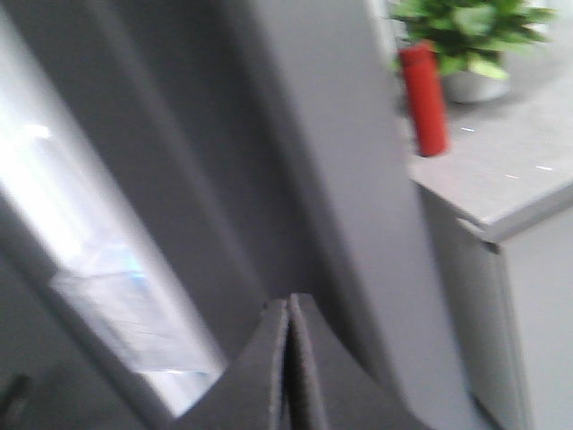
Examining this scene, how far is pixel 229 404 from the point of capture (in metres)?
0.068

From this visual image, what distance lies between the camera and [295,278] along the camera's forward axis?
0.684ft

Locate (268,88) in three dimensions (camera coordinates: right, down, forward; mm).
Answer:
(-8, -44, 166)

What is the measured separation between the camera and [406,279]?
229mm

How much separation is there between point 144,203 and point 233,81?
0.067 metres

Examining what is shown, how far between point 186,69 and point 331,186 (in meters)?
0.074

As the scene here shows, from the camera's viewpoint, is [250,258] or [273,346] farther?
[250,258]

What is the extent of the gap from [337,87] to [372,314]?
0.110 meters

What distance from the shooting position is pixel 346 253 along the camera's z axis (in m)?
0.197

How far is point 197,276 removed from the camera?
0.209 meters

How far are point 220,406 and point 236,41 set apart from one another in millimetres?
130

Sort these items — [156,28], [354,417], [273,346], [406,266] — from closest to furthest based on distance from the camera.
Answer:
[354,417], [273,346], [156,28], [406,266]

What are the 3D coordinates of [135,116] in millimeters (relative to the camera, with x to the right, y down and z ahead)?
(-61, -35, 174)

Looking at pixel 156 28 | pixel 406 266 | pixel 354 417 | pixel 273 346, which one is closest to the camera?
pixel 354 417

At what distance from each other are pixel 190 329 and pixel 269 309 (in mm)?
132

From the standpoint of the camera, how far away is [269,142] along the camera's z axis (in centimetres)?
17.9

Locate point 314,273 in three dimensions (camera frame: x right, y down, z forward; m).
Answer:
(0.012, 0.032, 0.207)

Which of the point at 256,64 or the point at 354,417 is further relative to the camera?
the point at 256,64

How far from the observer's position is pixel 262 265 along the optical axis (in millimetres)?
206

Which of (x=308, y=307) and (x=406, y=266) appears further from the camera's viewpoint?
(x=406, y=266)

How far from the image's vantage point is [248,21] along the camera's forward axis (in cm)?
15.7

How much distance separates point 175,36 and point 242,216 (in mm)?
77

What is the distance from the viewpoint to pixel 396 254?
8.68 inches
